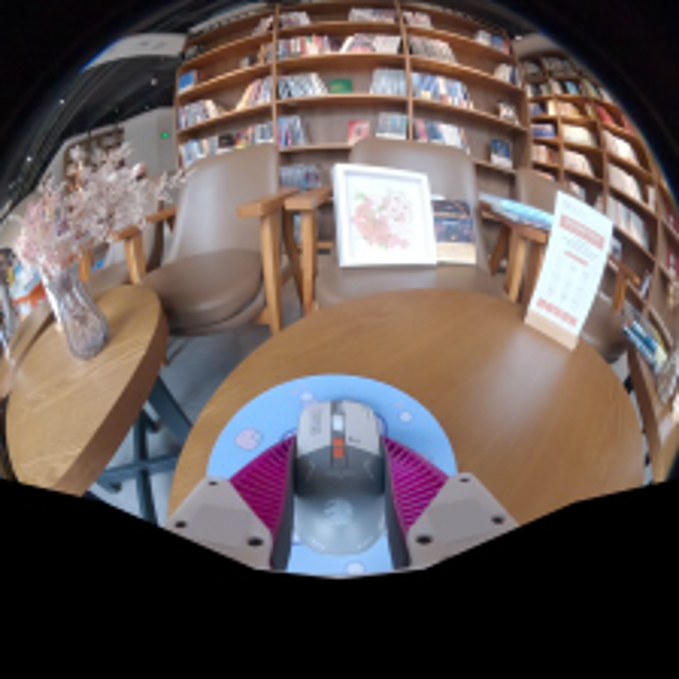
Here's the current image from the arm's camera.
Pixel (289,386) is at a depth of 25.5 centimeters.
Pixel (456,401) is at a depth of 23.9 centimeters.
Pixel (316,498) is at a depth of 12.1 centimeters.
